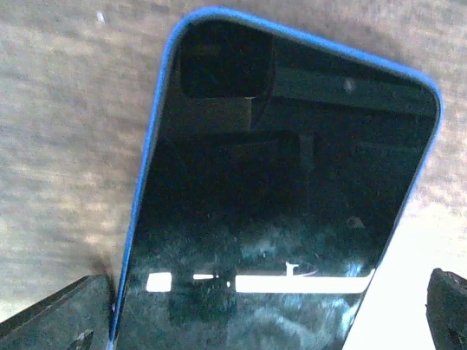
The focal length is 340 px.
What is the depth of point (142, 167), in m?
0.085
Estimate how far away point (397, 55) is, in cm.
9.3
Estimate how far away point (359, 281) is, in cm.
10.6
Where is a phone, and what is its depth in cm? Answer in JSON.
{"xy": [289, 137], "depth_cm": 8.6}
